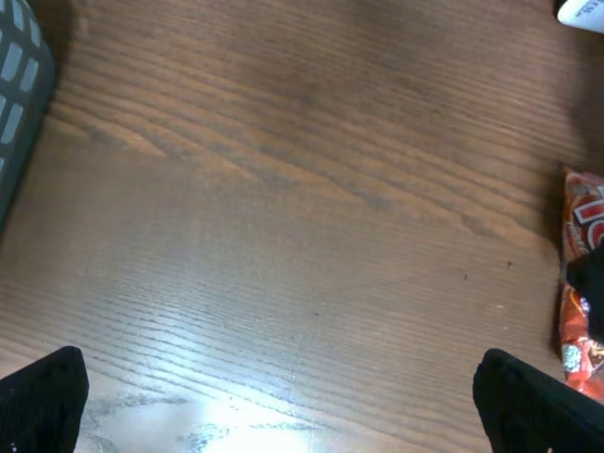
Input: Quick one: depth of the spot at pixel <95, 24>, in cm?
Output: Close to 30.8 centimeters.
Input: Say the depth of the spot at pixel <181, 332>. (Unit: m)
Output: Estimated at 0.317 meters.
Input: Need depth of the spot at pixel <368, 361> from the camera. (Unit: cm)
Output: Approximately 33.2 centimeters.
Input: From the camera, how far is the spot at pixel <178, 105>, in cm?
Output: Around 31.5 centimeters.
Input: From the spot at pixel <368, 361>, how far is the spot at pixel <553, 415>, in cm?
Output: Around 27.2 centimeters, point to point.
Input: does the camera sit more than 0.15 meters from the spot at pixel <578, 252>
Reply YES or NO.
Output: YES.
